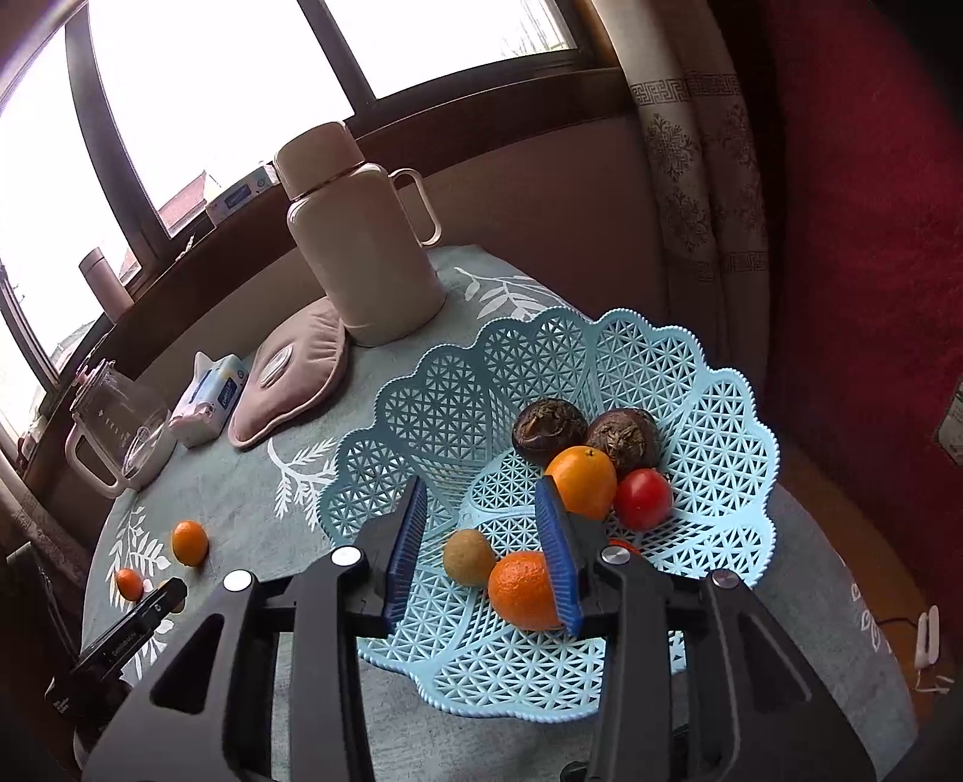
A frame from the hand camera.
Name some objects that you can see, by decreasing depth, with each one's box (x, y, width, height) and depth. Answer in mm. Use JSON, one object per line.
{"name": "tissue box", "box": [205, 163, 74, 63], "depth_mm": 444}
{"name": "tissue box", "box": [170, 352, 78, 96], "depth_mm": 379}
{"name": "pink hot water bag", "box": [228, 297, 119, 152], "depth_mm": 344}
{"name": "beige thermos jug", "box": [275, 122, 170, 224], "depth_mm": 310}
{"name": "orange fruit", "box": [171, 520, 38, 47], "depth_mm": 240}
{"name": "light blue plastic basket", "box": [318, 308, 461, 414], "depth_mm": 236}
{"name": "dark brown round vegetable", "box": [512, 398, 75, 69], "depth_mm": 198}
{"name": "dark brown round vegetable", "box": [585, 408, 75, 72], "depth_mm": 173}
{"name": "small brown round fruit", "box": [442, 529, 55, 57], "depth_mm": 160}
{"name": "orange fruit", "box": [545, 446, 73, 76], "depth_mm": 154}
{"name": "red tomato", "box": [613, 469, 60, 62], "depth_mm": 151}
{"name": "orange fruit", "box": [488, 551, 72, 79], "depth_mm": 129}

